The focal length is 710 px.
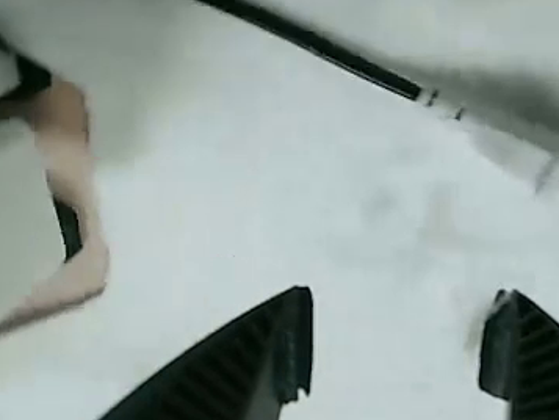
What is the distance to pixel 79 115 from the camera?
19.0cm

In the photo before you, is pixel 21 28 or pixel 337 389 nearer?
pixel 21 28

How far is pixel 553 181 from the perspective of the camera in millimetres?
177

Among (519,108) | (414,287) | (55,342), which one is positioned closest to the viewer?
(519,108)

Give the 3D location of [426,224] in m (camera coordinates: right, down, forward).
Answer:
(0.040, 0.004, 0.193)

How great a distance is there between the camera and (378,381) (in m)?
0.22

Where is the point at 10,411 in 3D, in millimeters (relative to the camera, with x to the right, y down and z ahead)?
(-91, 68, 251)

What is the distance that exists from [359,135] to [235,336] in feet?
0.27

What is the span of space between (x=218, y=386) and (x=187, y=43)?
0.329 ft

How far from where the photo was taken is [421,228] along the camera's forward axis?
0.19m

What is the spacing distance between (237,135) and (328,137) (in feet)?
0.08

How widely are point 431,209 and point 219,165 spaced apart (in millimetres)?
58

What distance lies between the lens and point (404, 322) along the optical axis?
209 mm

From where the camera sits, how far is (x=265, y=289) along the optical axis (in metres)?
0.21

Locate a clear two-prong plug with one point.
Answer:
(558, 163)

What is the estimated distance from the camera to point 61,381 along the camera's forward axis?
241 mm

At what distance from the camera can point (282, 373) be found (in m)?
0.12

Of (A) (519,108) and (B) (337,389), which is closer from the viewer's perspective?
(A) (519,108)
